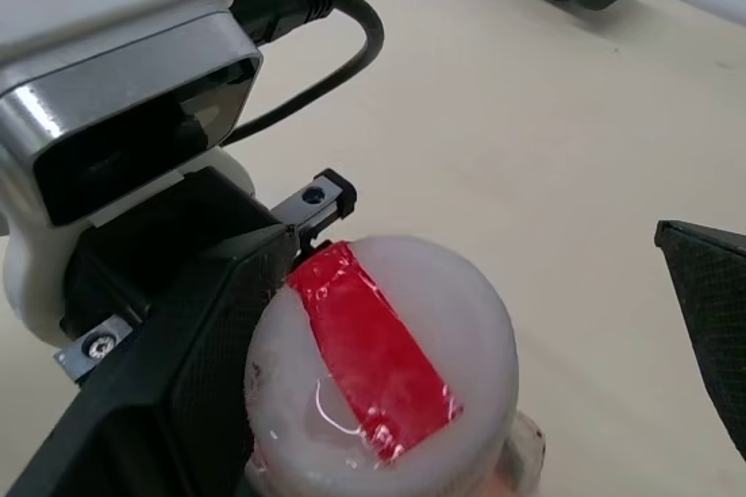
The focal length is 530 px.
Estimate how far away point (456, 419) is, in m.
0.079
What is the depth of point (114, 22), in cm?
8.6
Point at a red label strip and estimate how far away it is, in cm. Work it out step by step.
Location: (400, 400)
Edge pixels: (304, 263), (424, 438)
Size in pixels = √((424 − 304)² + (438 − 263)²) = 212 px
Actual size ≈ 3.4 cm
Depth = focal length × actual size / size in pixels = 530 × 3.4 / 212 = 8.5 cm
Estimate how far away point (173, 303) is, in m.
0.068
